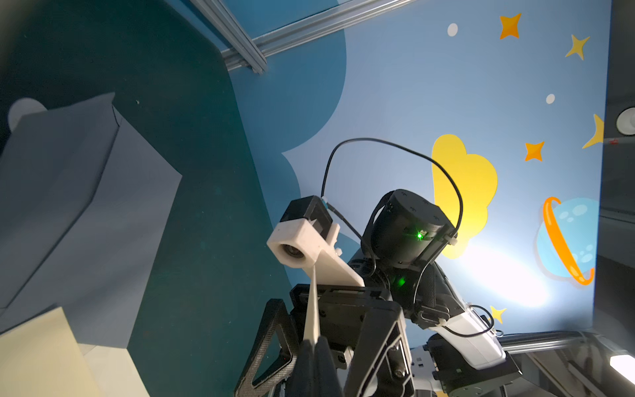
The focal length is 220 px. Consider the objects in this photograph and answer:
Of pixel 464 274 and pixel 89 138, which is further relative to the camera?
pixel 464 274

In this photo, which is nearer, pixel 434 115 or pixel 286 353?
pixel 286 353

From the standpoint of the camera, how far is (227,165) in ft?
1.552

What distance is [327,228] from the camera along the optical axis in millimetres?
179

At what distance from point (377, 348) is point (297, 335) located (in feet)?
0.295

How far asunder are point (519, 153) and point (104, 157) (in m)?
0.878

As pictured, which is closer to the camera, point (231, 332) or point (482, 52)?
point (231, 332)

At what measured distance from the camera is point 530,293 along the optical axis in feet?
2.326

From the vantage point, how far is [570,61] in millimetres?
555

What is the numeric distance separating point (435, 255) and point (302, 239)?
6.10 inches

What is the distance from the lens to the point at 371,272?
243 mm

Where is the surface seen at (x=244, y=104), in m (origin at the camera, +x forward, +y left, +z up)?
(0.624, 0.193, 0.290)

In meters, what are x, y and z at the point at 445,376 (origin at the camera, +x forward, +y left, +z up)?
(0.406, -0.243, -0.276)

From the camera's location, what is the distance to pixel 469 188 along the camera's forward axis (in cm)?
64.4

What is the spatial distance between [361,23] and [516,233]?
71.0 centimetres

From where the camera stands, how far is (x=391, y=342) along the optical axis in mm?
150

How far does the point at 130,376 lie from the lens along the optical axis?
0.210m
